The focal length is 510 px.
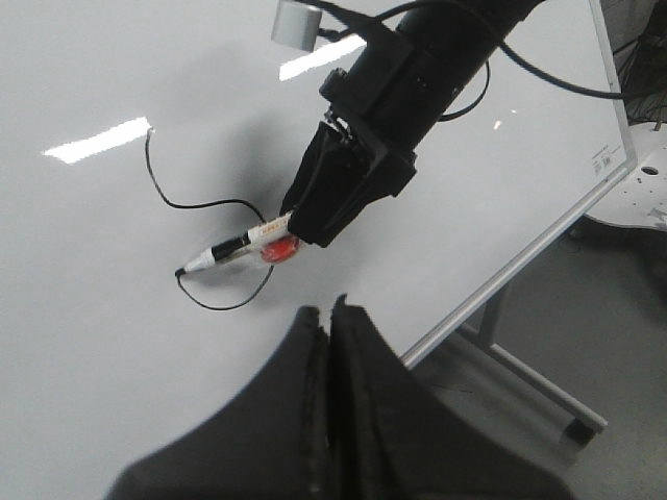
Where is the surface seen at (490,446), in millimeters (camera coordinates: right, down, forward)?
(20, 29, 68)

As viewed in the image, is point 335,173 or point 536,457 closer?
point 335,173

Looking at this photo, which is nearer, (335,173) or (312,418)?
(312,418)

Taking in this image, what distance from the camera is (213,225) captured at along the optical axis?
1.232 feet

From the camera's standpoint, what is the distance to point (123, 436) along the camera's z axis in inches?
13.50

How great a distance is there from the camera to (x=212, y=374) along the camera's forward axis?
0.378 metres

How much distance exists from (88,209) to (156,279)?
6.4 centimetres

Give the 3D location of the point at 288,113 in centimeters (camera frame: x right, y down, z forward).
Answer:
(-3.7, -9.1, 40.9)

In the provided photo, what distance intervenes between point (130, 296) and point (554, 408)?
48.30 inches

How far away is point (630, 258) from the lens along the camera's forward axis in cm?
166.4

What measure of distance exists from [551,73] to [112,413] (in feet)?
1.889

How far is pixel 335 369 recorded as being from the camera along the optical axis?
0.113m

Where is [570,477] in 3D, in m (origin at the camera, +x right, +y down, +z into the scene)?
(0.524, 0.557, 1.144)

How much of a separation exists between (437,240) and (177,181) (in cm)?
26.4

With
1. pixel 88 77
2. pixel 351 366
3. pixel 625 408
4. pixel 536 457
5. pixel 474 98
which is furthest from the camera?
pixel 625 408

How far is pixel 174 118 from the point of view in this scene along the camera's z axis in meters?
0.358

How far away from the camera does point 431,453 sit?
0.064 m

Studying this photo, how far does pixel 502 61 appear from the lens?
559mm

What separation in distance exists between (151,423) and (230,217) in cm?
15.3

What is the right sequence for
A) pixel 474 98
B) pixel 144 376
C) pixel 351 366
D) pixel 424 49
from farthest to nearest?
pixel 474 98 > pixel 144 376 > pixel 424 49 > pixel 351 366

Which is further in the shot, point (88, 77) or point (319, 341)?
point (88, 77)

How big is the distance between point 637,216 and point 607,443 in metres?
0.804

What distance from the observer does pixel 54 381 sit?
31.8 centimetres
